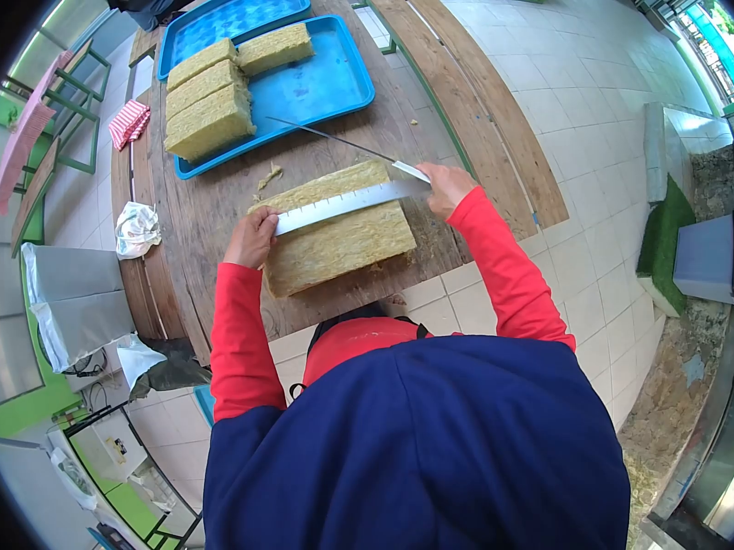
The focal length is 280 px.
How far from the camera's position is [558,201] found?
0.773 m

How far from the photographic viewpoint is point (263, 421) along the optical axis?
274 millimetres

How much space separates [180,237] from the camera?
0.476 metres

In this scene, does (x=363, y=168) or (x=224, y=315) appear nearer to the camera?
(x=224, y=315)

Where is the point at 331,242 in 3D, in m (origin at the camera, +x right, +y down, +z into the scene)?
(-0.053, -0.048, 0.408)

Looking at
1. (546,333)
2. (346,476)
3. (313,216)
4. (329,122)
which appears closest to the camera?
(346,476)

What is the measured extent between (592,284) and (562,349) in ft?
4.755

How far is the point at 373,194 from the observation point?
1.302 feet

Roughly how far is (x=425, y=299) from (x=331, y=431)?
104.0 cm

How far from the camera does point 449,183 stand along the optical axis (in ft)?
1.105

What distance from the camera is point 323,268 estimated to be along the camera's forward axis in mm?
409

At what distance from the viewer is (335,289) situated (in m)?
0.478

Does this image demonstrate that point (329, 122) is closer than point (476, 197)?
No

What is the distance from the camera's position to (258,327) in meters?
0.337

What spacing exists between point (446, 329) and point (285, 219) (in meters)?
1.017

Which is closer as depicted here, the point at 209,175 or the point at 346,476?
the point at 346,476

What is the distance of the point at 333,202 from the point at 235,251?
0.508ft

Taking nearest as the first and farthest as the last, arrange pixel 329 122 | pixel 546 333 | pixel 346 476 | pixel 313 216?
pixel 346 476 < pixel 546 333 < pixel 313 216 < pixel 329 122

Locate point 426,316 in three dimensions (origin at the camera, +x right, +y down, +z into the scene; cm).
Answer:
(26.6, 18.5, 122.7)

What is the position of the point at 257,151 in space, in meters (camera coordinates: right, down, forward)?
(-0.214, -0.237, 0.475)

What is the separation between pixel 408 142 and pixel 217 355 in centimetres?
46.3

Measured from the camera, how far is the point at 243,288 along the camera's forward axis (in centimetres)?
30.8

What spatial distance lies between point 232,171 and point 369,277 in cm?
34.0
